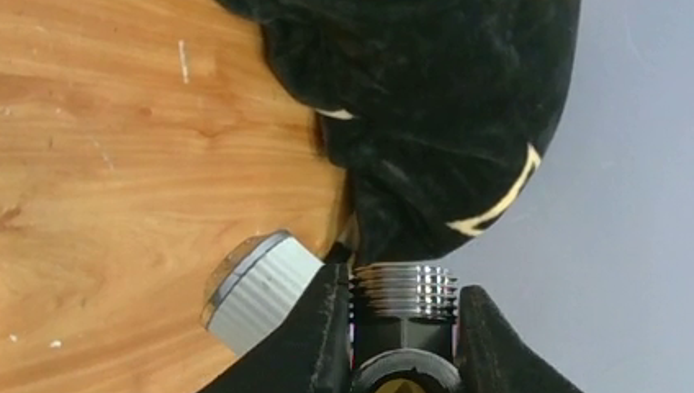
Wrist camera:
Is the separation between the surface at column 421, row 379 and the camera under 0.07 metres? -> Nope.
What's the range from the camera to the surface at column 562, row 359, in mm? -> Approximately 798 millimetres.
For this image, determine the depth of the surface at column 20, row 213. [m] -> Approximately 0.356 metres.
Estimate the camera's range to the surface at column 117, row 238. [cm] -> Approximately 41.3 centimetres.
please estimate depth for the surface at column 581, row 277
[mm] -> Approximately 785 millimetres.
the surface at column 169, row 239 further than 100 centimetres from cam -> Nope.
